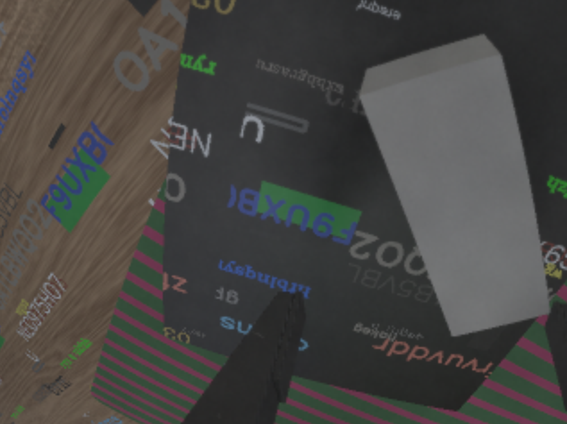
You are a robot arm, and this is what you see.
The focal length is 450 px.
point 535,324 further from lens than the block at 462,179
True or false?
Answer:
true
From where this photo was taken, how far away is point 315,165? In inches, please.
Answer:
5.2in
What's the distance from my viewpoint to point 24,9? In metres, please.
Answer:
0.139m
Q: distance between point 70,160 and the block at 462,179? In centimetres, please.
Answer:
15.0cm
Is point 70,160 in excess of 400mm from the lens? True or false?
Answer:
false
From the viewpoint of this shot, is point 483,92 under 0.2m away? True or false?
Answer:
true
